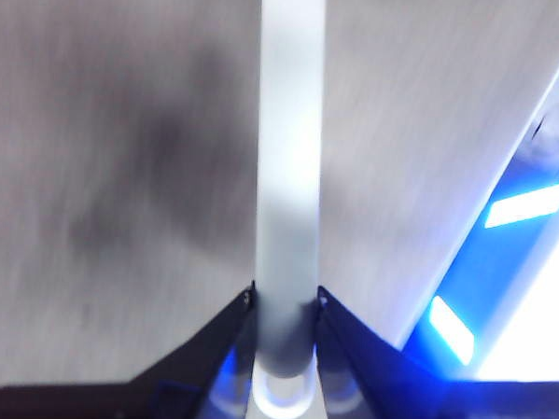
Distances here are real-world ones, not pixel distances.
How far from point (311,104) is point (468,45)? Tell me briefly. About 15.4 cm apart.
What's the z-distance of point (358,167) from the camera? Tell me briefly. Looks like 22.2 cm.
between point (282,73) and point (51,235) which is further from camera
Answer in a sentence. Point (51,235) is more distant.
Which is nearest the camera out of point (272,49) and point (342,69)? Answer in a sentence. Point (272,49) sits closer.
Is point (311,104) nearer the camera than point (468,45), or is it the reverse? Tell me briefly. Point (311,104), it seems.
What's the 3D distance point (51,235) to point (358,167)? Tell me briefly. Somewhere around 17.1 cm.
